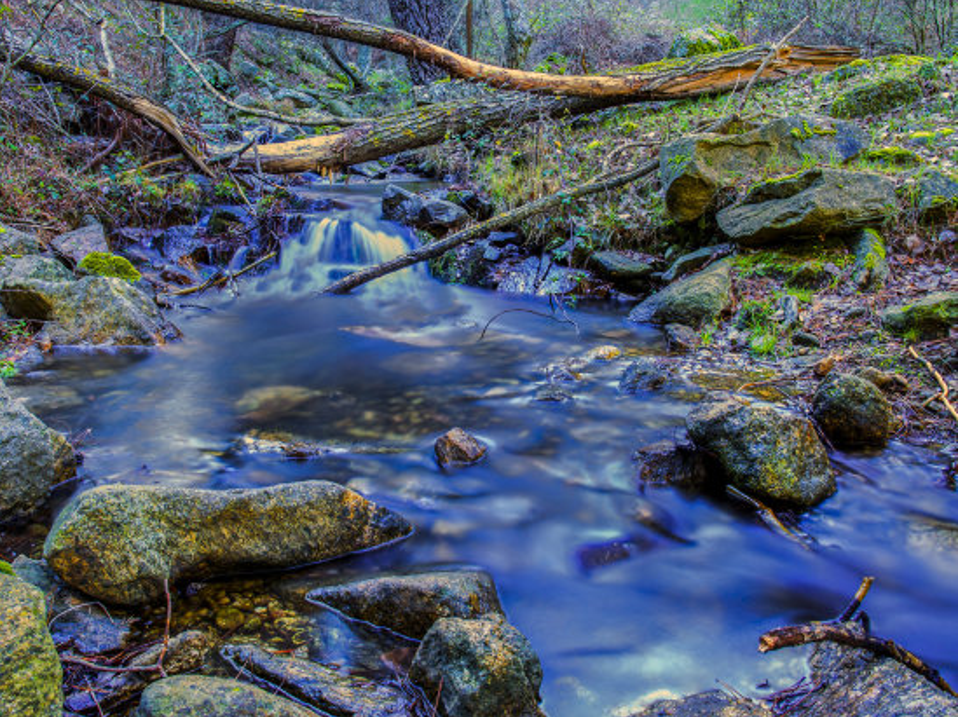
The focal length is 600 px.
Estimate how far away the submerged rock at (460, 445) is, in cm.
376.7
